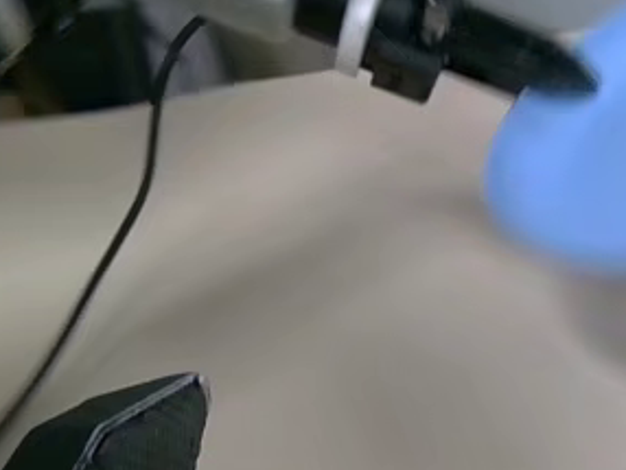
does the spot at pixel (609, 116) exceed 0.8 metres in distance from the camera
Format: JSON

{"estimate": false}

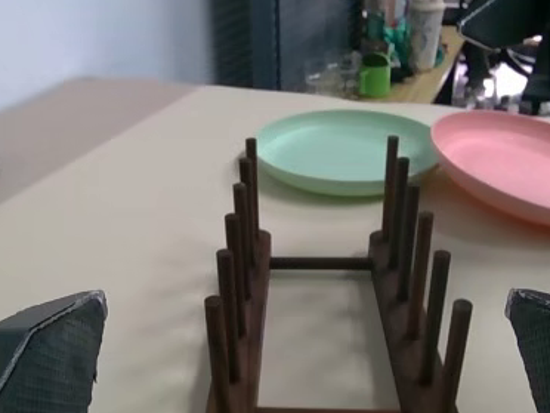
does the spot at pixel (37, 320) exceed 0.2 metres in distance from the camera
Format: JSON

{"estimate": false}

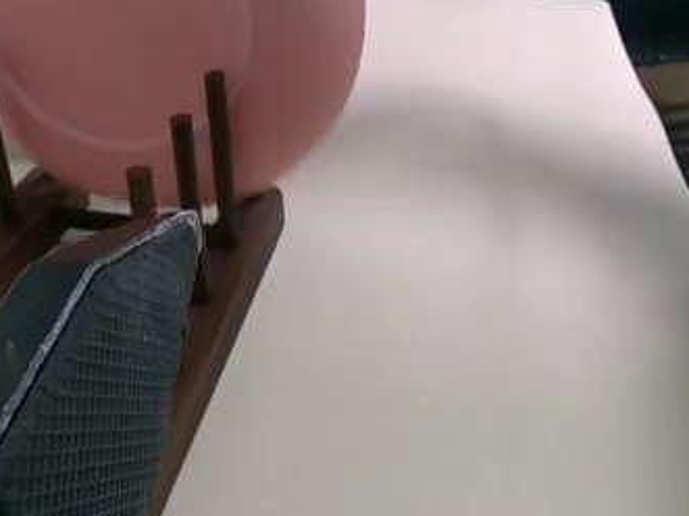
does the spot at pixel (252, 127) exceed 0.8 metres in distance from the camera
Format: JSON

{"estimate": false}

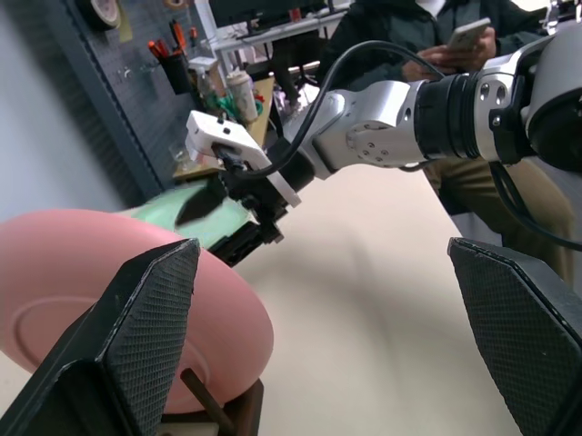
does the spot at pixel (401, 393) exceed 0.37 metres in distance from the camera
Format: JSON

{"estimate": false}

